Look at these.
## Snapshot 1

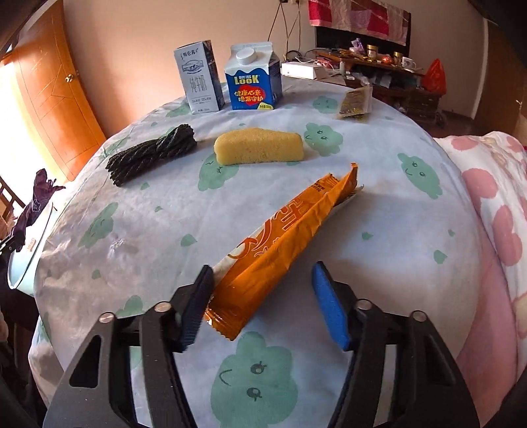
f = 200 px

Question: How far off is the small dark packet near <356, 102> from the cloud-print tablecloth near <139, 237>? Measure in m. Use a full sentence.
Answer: The Euclidean distance from the cloud-print tablecloth near <139, 237> to the small dark packet near <356, 102> measures 0.323 m.

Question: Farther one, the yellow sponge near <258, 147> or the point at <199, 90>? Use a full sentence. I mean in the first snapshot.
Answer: For the yellow sponge near <258, 147> versus the point at <199, 90>, the deeper object is the point at <199, 90>.

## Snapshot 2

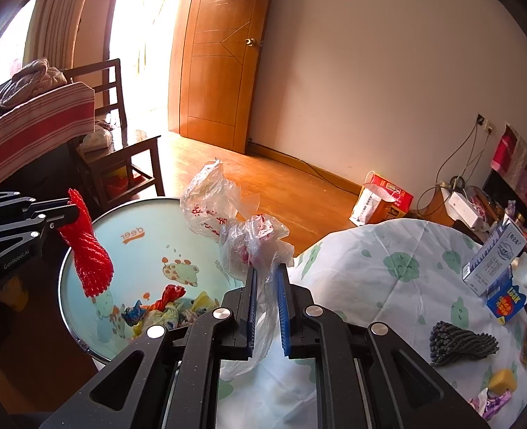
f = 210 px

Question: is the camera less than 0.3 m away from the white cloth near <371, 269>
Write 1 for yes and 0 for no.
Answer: 1

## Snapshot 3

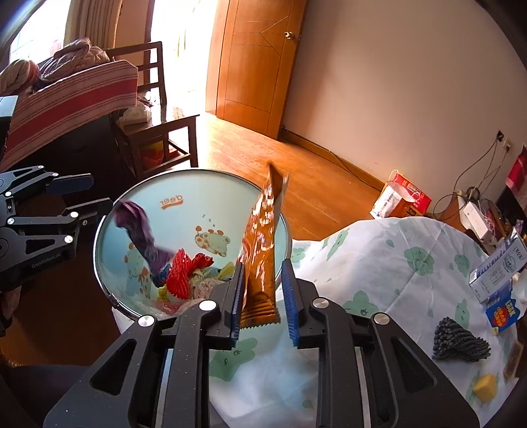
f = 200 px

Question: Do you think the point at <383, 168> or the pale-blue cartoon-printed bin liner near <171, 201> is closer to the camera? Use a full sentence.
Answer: Looking at the point at <383, 168> and the pale-blue cartoon-printed bin liner near <171, 201>, the camera sits closer to the pale-blue cartoon-printed bin liner near <171, 201>.

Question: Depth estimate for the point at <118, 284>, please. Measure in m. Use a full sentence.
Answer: The point at <118, 284> has a depth from the camera of 0.176 m.

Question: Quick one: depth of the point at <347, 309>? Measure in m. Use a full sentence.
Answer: The range from the camera to the point at <347, 309> is 0.152 m.

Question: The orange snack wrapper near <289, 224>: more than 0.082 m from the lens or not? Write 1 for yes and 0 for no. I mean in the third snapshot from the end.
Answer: 1

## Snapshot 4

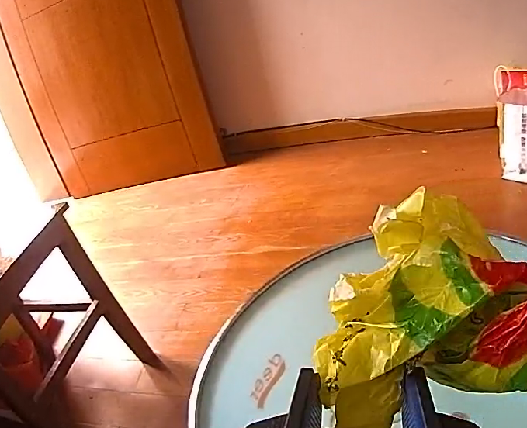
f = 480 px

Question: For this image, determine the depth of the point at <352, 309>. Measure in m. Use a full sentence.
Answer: The point at <352, 309> sits 0.121 m from the camera.

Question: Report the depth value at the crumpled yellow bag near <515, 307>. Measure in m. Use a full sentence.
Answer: From the viewpoint of this photo, the crumpled yellow bag near <515, 307> is 0.097 m away.

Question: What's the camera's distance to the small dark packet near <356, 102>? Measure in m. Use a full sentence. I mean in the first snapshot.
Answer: The estimated depth of the small dark packet near <356, 102> from the camera is 0.241 m.

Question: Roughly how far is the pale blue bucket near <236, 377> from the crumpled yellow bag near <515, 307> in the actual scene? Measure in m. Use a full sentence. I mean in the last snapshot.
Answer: As the crow flies, the pale blue bucket near <236, 377> to the crumpled yellow bag near <515, 307> is 0.185 m.

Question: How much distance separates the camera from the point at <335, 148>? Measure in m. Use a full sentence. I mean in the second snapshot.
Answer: Judging by eye, the point at <335, 148> is 1.524 m from the camera.

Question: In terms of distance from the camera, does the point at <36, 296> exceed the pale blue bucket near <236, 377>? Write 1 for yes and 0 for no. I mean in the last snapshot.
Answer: 1

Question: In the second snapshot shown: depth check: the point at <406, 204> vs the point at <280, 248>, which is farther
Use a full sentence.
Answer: Of the point at <406, 204> and the point at <280, 248>, the more distant from the viewpoint is the point at <406, 204>.

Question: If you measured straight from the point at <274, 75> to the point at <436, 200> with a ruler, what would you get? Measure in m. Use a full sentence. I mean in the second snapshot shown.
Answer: Taking depth into account, the point at <274, 75> and the point at <436, 200> are 1.541 m apart.

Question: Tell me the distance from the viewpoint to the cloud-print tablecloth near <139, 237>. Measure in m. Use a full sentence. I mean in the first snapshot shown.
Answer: From where the picture was taken, the cloud-print tablecloth near <139, 237> is about 0.160 m away.

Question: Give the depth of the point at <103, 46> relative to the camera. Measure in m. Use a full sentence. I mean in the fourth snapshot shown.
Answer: The distance from the camera to the point at <103, 46> is 1.669 m.

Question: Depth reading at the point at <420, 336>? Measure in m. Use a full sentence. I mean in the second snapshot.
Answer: In camera coordinates, the point at <420, 336> has a depth of 0.150 m.

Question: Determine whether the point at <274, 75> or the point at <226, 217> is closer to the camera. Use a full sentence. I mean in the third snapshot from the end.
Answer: Of the point at <226, 217> and the point at <274, 75>, the one nearer the lens is the point at <226, 217>.

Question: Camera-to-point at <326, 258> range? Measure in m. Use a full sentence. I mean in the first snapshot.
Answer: The point at <326, 258> lies at roughly 0.126 m from the camera.

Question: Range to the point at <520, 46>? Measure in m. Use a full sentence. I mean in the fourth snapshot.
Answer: Relative to the camera, the point at <520, 46> sits at a depth of 1.446 m.

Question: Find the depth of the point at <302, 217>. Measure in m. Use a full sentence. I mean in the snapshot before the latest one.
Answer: The point at <302, 217> has a depth from the camera of 1.134 m.

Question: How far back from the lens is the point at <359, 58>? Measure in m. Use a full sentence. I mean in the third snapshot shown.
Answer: The distance between the lens and the point at <359, 58> is 1.015 m.

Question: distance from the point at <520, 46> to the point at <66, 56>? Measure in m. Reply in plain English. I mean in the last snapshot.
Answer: Straight-line distance, the point at <520, 46> to the point at <66, 56>: 1.685 m.

